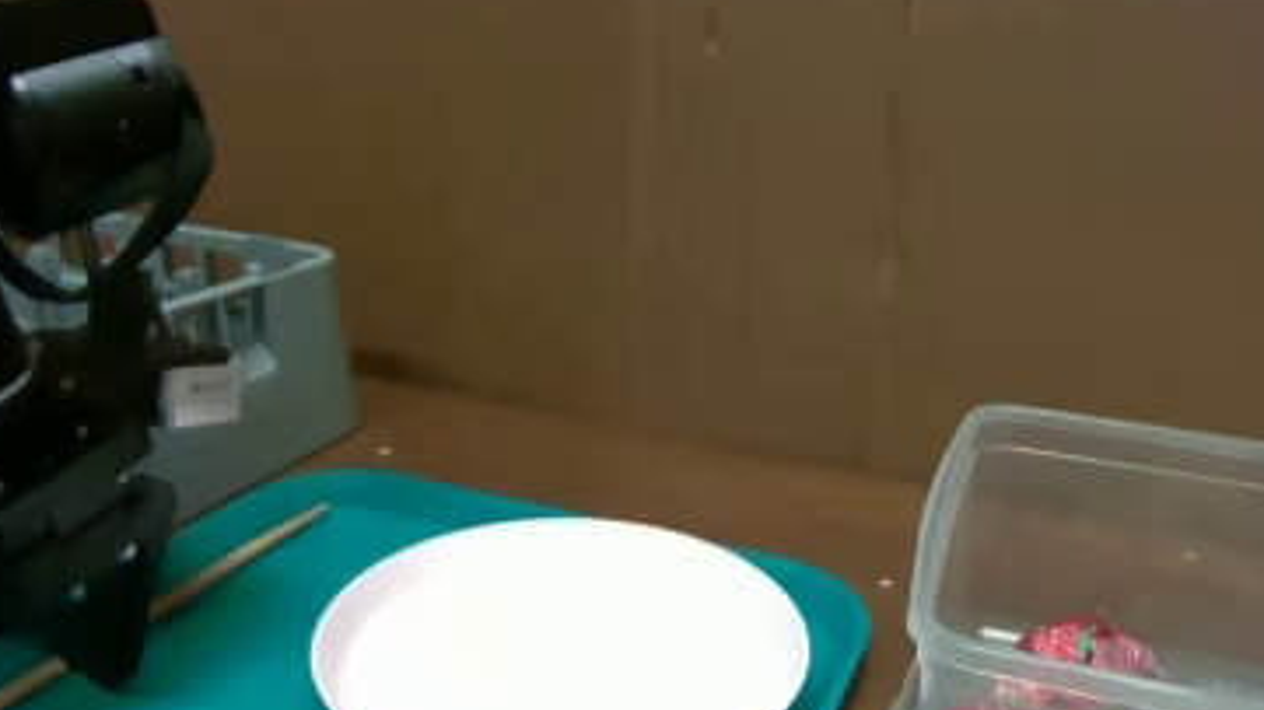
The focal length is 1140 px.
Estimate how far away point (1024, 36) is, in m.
0.532
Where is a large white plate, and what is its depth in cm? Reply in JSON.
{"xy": [558, 655], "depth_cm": 44.6}
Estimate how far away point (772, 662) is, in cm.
43.1
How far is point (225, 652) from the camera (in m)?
0.444
